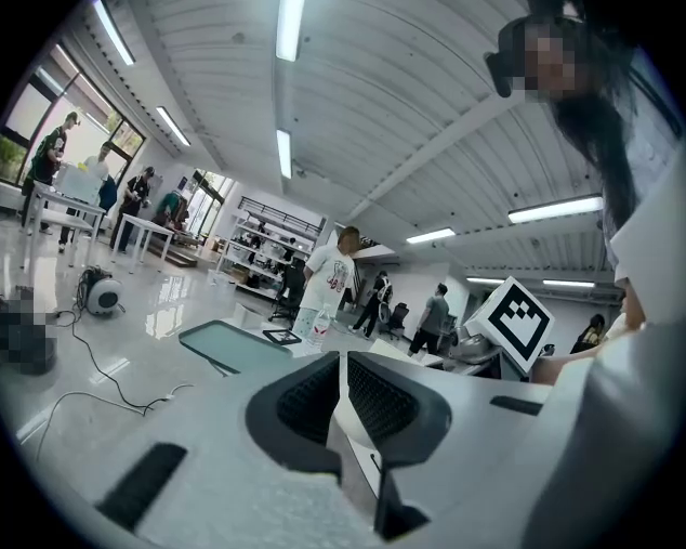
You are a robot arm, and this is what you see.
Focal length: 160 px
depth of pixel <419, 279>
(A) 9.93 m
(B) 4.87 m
(B)
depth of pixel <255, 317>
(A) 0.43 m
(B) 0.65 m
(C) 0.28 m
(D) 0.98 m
(B)
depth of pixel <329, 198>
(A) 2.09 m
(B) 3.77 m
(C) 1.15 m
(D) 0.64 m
(B)
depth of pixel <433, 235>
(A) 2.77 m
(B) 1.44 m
(A)
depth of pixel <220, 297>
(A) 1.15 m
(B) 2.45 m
(B)
